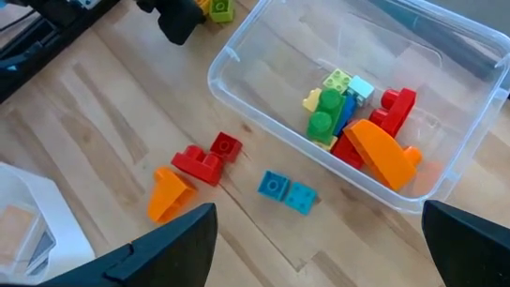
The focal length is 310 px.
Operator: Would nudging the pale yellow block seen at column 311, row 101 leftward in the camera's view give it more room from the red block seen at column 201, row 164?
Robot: no
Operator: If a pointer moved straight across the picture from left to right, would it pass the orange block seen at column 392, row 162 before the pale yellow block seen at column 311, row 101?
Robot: no
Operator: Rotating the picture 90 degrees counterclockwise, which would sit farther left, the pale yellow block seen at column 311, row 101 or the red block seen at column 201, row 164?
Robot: the pale yellow block
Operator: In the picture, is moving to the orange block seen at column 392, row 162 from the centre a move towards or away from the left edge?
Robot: away from
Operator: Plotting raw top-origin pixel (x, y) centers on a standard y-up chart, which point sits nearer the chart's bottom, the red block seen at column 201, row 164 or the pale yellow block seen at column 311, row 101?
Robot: the pale yellow block
